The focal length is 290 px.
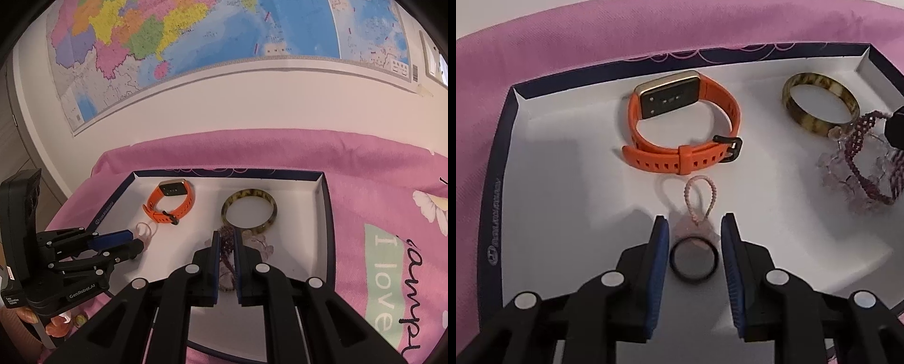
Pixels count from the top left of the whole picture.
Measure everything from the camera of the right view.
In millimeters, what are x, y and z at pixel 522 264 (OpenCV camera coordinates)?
(-79, 43, 126)

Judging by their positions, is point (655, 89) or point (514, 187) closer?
point (514, 187)

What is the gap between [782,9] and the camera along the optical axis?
237 mm

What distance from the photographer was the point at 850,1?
0.245 metres

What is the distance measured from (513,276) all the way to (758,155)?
14.8 cm

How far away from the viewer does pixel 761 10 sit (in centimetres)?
23.4

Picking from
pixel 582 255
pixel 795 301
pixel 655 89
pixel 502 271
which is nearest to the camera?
pixel 795 301

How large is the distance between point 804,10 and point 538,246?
1.012ft

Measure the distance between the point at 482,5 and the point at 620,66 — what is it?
6.33 inches

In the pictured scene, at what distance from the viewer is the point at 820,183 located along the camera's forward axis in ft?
0.514

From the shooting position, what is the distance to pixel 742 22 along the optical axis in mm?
237

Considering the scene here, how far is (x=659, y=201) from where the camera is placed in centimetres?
15.0

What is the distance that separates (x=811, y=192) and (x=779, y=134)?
0.147 ft

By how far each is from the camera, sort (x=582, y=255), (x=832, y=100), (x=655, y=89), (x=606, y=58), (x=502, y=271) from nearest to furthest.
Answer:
(x=502, y=271) < (x=582, y=255) < (x=655, y=89) < (x=832, y=100) < (x=606, y=58)

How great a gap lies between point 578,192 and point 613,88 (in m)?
0.074

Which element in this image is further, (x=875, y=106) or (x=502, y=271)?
(x=875, y=106)

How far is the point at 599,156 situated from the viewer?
0.539ft

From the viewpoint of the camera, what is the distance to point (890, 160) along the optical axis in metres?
0.145

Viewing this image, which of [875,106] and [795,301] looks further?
[875,106]

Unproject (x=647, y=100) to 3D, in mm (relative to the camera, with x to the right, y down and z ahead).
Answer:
(-20, -48, 168)

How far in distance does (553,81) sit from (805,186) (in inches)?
6.68

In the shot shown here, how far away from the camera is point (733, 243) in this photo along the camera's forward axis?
9.9 cm

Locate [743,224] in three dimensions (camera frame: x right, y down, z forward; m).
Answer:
(0.032, 0.022, 0.144)
